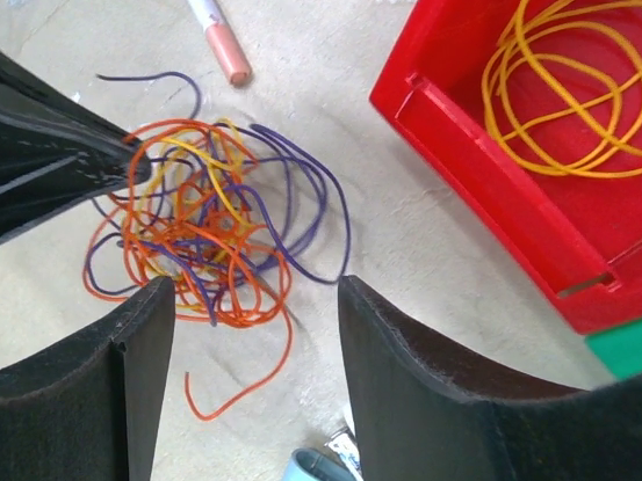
Sideways move to line up with the red bin at (478, 167), please. (Unit: centimeters) Use a full sentence.
I need to move sideways to line up with the red bin at (478, 167), and the move is 8.0 cm to the right.
Does the TCP fall short of the red bin at (478, 167) after 6.9 cm along its heading? Yes or no?
No
